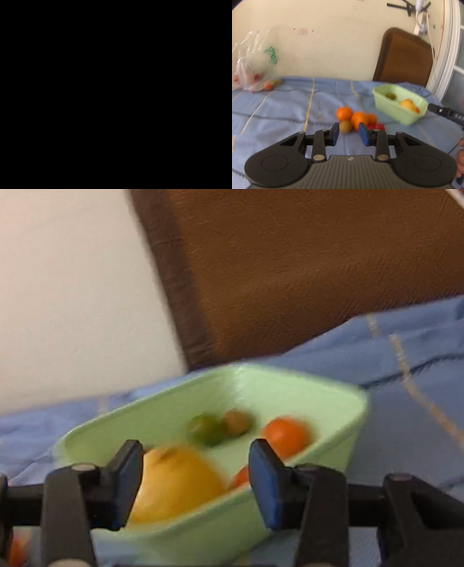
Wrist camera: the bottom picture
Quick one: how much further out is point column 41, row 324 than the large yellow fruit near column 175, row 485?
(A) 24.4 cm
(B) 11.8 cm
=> A
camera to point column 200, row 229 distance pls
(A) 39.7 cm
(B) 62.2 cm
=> A
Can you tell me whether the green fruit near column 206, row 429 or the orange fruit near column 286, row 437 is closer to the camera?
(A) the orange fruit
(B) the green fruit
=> A
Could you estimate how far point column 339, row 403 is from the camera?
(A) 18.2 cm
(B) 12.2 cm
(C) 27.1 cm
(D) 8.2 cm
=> C
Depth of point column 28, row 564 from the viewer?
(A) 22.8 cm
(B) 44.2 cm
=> A
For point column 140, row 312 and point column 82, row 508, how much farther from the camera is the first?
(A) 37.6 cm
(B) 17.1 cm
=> A
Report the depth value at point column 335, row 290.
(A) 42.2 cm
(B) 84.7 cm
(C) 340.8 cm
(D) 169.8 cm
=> A
